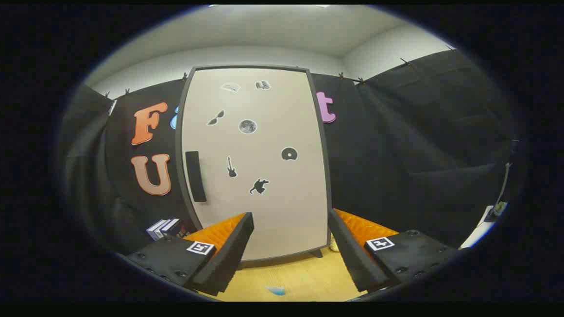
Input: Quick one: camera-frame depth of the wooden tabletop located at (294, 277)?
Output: Seen from the camera, the wooden tabletop located at (294, 277) lies at a depth of 438mm.
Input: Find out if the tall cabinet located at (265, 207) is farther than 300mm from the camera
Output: Yes.
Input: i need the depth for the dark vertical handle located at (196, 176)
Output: From the lens, the dark vertical handle located at (196, 176) is about 309mm away.
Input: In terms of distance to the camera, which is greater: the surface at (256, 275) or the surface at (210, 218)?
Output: When the surface at (256, 275) and the surface at (210, 218) are compared by camera distance, the farther is the surface at (256, 275).
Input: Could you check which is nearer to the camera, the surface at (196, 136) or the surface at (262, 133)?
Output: In the comparison between the surface at (196, 136) and the surface at (262, 133), the closer to the camera is the surface at (196, 136).
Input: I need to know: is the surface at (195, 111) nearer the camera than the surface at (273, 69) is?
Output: Yes.
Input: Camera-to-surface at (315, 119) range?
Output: Relative to the camera, the surface at (315, 119) sits at a depth of 450mm.
